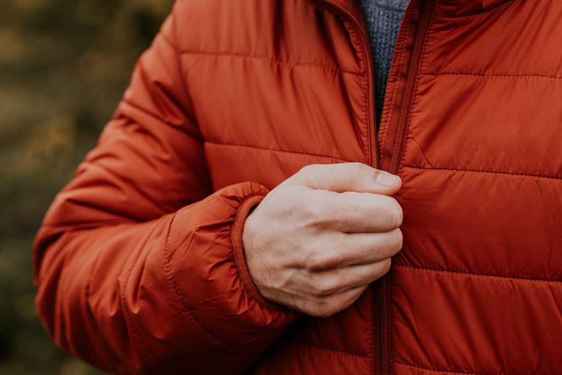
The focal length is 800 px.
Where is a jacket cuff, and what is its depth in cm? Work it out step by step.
Pixel: (239, 251)
Edge pixels: (240, 202), (260, 305)
Span in pixels = √((260 − 240)² + (305 − 202)²) = 105 px
Physical span ≈ 8.5 cm
Depth = focal length × physical span / span in pixels = 800 × 8.5 / 105 = 64.8 cm
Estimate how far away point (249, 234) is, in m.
0.641
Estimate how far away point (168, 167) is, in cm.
75.9
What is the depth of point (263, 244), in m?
0.632
